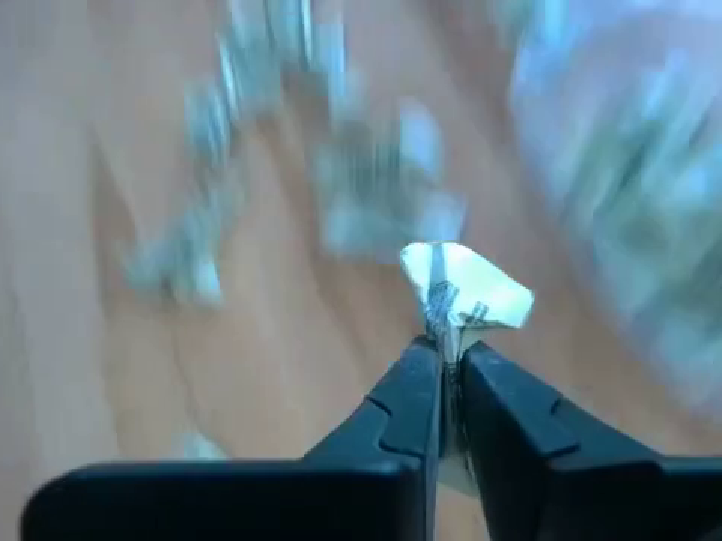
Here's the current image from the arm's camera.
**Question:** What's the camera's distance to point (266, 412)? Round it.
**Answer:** 9 in

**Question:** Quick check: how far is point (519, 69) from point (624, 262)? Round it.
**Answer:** 4 in

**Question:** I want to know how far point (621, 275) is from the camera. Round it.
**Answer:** 7 in

